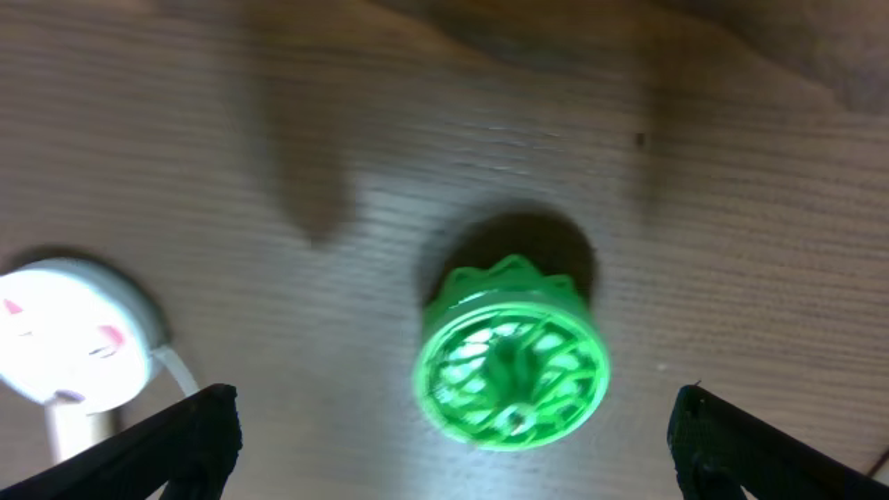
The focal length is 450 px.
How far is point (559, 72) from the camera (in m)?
0.103
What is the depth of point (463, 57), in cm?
10.2
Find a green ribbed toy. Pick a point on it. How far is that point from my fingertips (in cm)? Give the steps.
Where the fingertips would meet: at (443, 410), depth ≈ 9.5 cm
Green ribbed toy: at (514, 370), depth ≈ 10.9 cm
Forward = object depth − fingertip depth = 10.9 − 9.5 = 1.4 cm
Right of the fingertips ≈ 1.7 cm
Down from the fingertips ≈ -0.5 cm
Distance = √(forward² + right² + down²) = √(1.4² + 1.7² + (-0.5)²) = 2.3 cm
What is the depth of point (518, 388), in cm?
10.8
